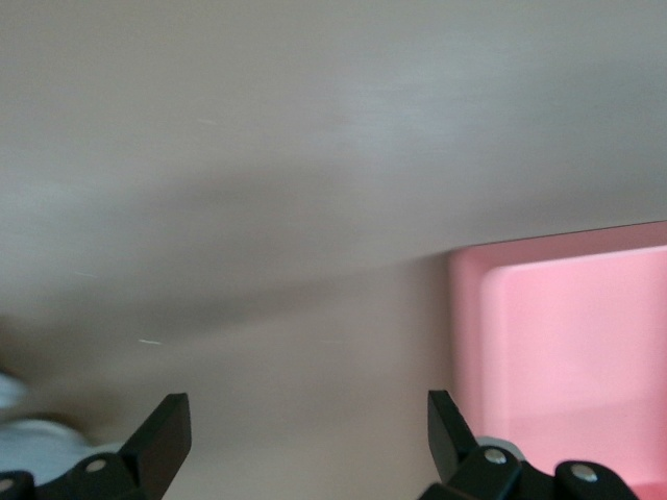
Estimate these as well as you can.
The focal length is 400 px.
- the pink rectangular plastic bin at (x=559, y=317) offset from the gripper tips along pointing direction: 23.3 centimetres.
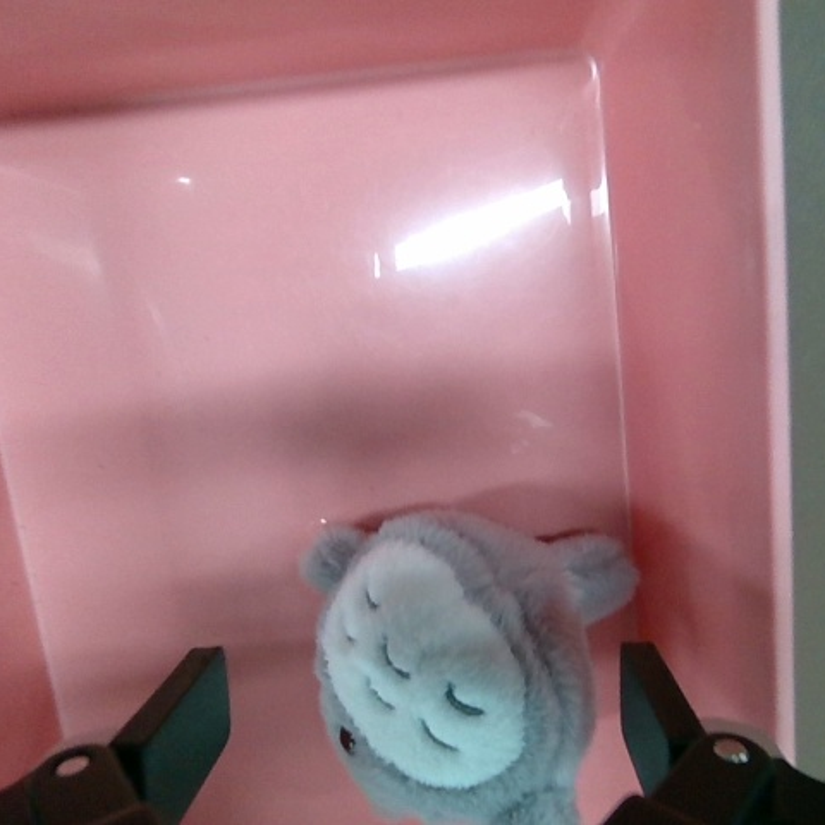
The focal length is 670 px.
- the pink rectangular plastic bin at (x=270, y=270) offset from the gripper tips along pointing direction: 6.8 centimetres.
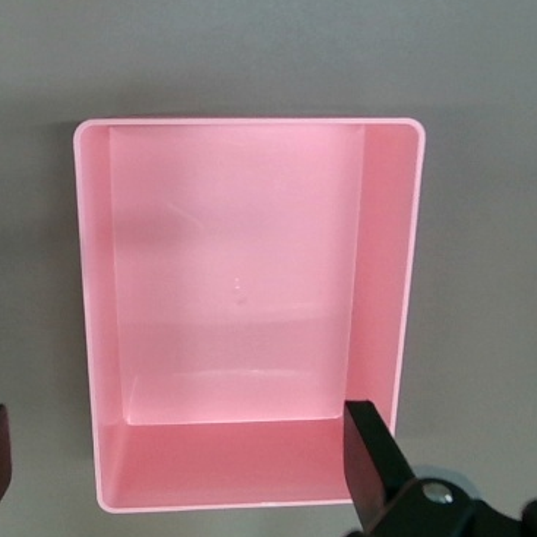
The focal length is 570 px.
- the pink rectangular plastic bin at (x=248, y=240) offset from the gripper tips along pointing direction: 34.3 centimetres.
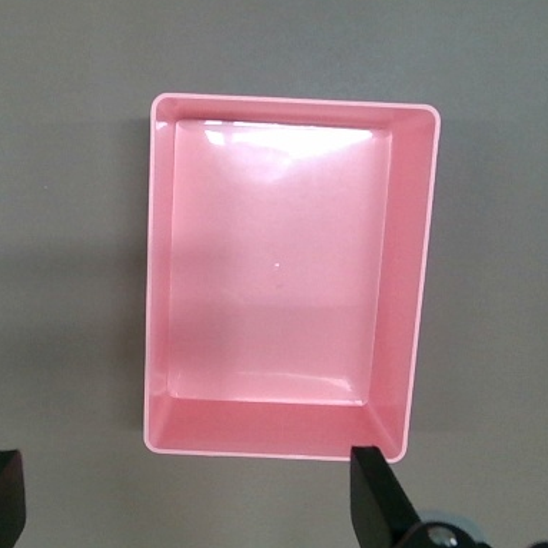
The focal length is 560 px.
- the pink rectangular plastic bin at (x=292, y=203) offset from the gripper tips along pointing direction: 41.1 centimetres.
